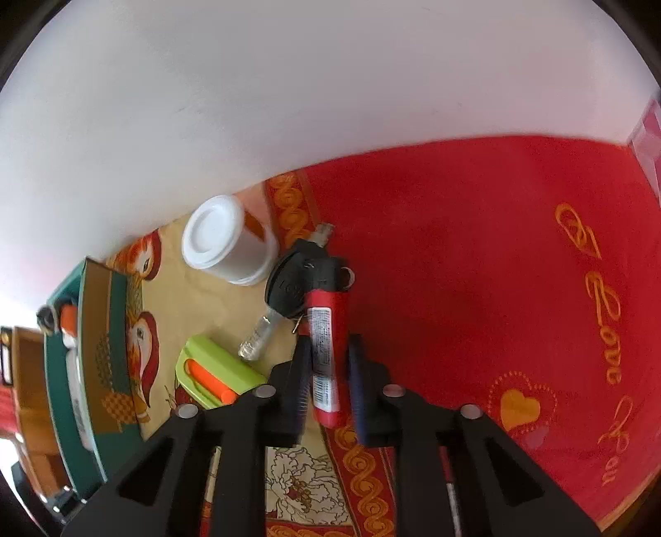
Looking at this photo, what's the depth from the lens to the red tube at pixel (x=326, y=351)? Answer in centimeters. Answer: 10.6 cm
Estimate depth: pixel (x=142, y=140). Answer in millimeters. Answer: 109 mm
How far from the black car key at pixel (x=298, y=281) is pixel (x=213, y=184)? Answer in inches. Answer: 4.1 in
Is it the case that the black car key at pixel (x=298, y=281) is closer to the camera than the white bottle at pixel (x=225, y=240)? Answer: No
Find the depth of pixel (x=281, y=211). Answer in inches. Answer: 6.5 in
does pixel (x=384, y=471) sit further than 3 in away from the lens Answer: Yes
